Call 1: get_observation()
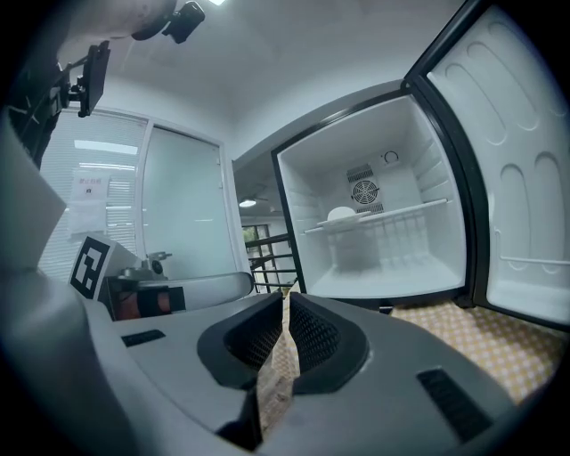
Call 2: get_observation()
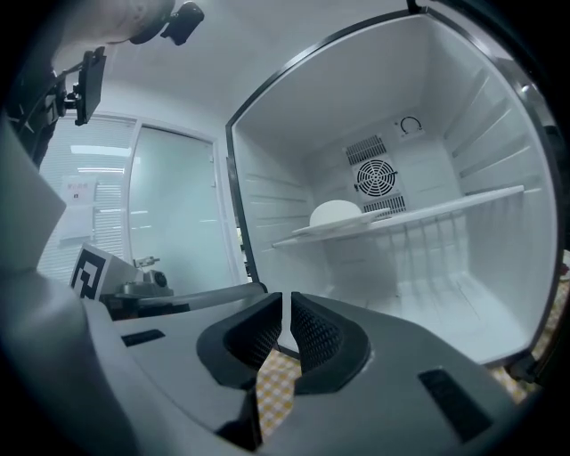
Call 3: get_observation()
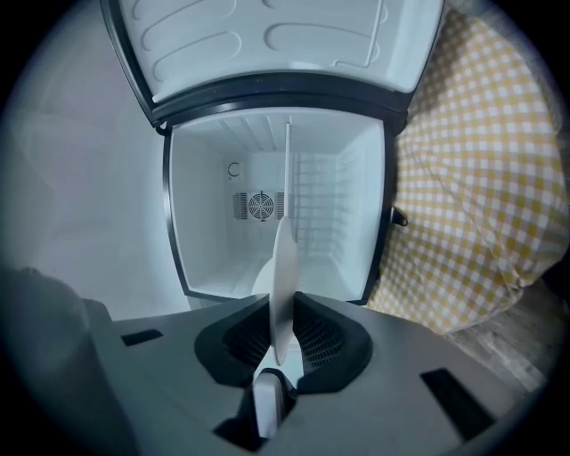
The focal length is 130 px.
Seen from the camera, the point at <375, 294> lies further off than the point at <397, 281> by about 2.5 inches.
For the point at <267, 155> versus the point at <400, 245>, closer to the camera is the point at <400, 245>.
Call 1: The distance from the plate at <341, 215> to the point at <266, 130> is 62.5 inches.
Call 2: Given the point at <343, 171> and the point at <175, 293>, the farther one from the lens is the point at <175, 293>.
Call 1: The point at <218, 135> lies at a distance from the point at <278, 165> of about 69.8 inches.
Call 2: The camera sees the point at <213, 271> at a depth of 47.1 inches.
